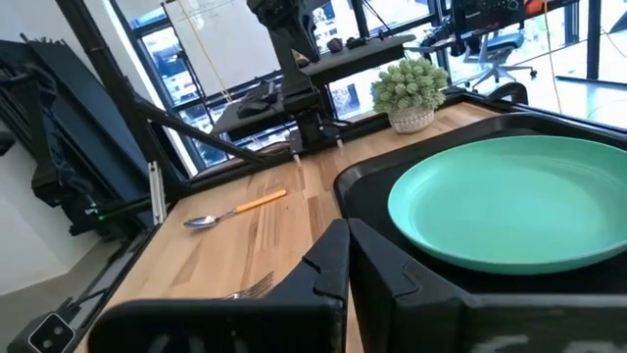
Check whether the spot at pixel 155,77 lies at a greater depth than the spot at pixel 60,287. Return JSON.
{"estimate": true}
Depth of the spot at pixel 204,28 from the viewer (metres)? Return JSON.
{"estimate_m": 3.22}
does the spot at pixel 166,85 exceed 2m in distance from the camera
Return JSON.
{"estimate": true}
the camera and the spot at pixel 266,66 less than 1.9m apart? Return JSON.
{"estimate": false}
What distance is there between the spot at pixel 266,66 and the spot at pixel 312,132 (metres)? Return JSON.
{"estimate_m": 2.90}
